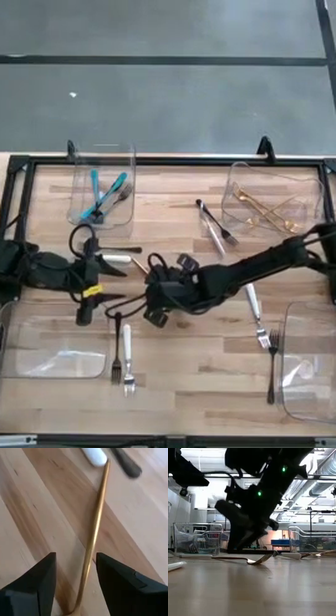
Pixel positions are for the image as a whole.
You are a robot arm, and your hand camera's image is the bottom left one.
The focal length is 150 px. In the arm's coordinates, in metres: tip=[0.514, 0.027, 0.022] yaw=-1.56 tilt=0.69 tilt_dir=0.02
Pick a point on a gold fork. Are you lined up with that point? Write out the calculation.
Gold fork: pixel (94, 527)
Spot straight below the gripper: (76, 562)
Offset right in the picture ≈ 0.018 m
Offset up in the picture ≈ 0.033 m
Picture right, in the arm's axes = (cos(yaw), sin(yaw)) = (cos(-1.56), sin(-1.56)) = (0.011, -1.000)
Picture up, in the arm's axes = (-sin(yaw), cos(yaw)) = (1.000, 0.011)
Move = offset right · picture right + offset up · picture up = 0.018 · (0.011, -1.000) + 0.033 · (1.000, 0.011) = (0.033, -0.018) m
Target = tip + move = (0.514, 0.027) + (0.033, -0.018) = (0.547, 0.009) m
Distance to move = √(0.033² + (-0.018)²) = 0.038 m
Lined up (within 0.02 m)? 0.038 ≥ 0.02, so no
